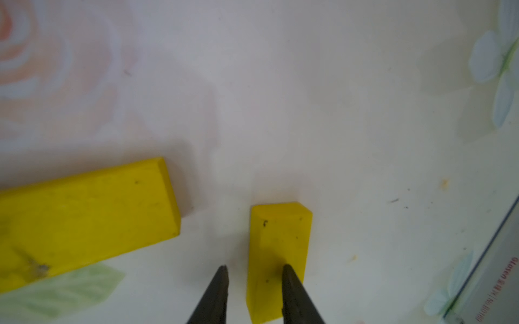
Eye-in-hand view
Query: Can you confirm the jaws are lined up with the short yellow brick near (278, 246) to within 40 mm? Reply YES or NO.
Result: YES
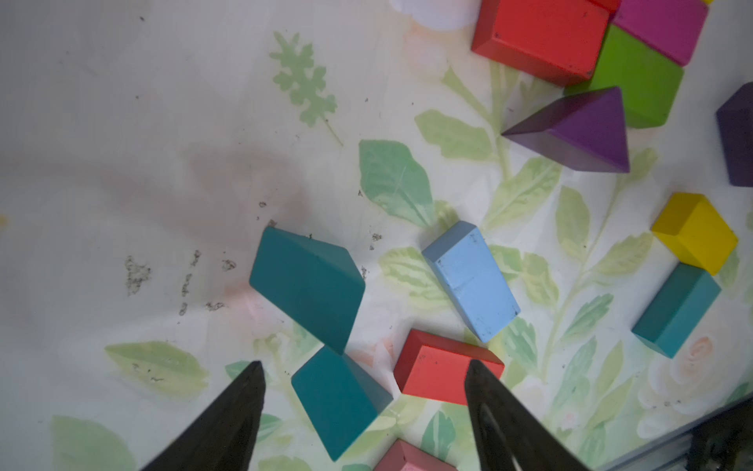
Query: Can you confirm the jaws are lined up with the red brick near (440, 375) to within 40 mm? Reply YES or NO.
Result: NO
